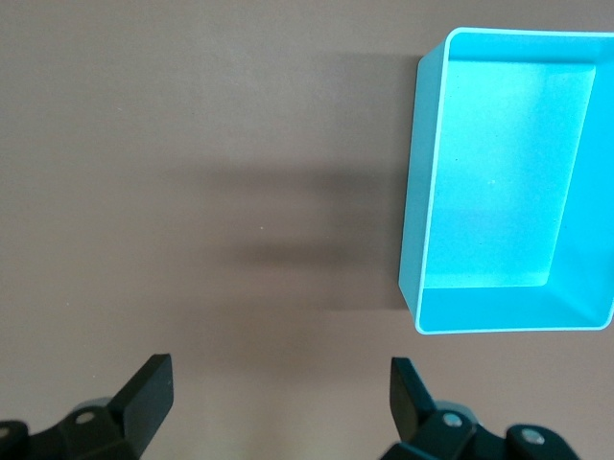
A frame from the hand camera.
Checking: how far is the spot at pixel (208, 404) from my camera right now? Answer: 554 millimetres or so.
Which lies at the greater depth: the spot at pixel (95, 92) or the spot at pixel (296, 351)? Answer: It's the spot at pixel (296, 351).
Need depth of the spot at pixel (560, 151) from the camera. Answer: 477 millimetres or so.
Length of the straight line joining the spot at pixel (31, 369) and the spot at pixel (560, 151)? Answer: I get 778 millimetres.
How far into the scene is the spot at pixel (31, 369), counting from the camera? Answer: About 518 millimetres.
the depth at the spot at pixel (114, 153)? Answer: About 442 millimetres.
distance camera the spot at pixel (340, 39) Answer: It's 423 millimetres away.
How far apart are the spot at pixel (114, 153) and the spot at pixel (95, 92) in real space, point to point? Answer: roughly 70 millimetres
